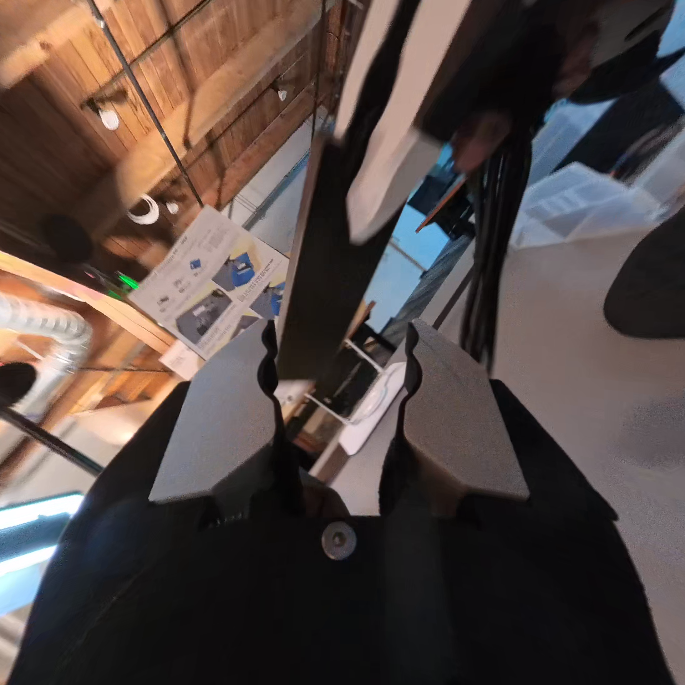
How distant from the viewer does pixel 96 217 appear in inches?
105.79

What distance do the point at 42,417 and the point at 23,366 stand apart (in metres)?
3.70

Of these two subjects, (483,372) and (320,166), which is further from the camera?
(320,166)

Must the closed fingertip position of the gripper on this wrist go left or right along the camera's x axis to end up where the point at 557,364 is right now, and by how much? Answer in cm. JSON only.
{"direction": "right", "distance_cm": 19.7}

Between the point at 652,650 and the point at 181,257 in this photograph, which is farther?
the point at 181,257

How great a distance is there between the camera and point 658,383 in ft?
0.59

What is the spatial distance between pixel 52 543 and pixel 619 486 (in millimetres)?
851

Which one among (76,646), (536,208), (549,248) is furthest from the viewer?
(549,248)

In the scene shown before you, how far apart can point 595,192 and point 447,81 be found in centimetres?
29.5

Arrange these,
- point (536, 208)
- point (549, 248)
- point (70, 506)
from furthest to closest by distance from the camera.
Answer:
1. point (70, 506)
2. point (549, 248)
3. point (536, 208)

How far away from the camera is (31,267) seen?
5.395 feet

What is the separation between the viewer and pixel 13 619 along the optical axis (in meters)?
3.58

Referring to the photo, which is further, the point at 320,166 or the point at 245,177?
the point at 245,177

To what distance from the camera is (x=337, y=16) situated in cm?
394.4

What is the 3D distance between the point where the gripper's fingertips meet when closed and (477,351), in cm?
7.8

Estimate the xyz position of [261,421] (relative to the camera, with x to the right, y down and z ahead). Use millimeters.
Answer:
(-21, 21, 76)

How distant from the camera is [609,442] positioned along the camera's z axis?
0.18m

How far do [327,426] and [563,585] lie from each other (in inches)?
167.78

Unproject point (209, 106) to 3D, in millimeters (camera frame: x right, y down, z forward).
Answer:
(-1389, -2471, 3004)

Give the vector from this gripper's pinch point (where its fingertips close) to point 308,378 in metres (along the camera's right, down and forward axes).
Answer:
(-0.025, 0.037, 0.073)

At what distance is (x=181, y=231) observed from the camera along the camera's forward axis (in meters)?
4.01

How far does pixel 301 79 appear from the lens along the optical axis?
172.57 inches

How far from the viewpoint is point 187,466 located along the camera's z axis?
0.215ft

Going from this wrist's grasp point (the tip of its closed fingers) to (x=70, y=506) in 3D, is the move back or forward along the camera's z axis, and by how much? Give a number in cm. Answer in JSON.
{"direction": "forward", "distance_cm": 46.2}

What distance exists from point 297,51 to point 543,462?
18.303ft

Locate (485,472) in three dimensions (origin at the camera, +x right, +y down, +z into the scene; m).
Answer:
(0.032, 0.029, 0.064)

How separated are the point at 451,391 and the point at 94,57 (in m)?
3.49
